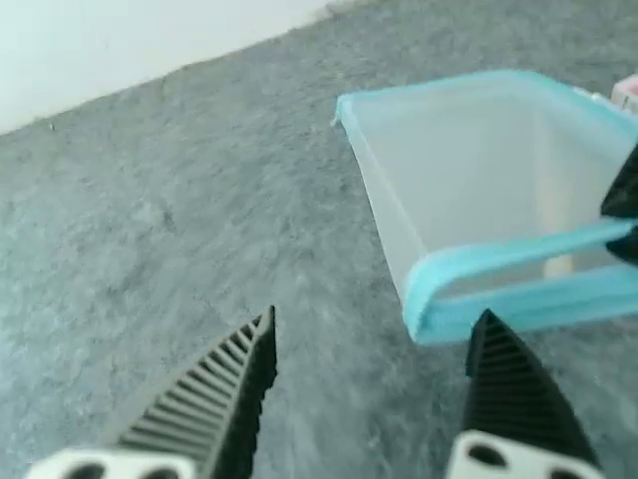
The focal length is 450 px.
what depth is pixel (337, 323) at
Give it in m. Around 0.236 m
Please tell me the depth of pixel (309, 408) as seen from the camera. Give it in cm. Around 21.5 cm
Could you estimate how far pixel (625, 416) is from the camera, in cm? Around 17.9 cm
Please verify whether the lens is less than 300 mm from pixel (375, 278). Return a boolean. True
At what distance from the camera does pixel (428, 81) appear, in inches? Around 12.9 in
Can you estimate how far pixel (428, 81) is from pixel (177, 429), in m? Around 0.308 m
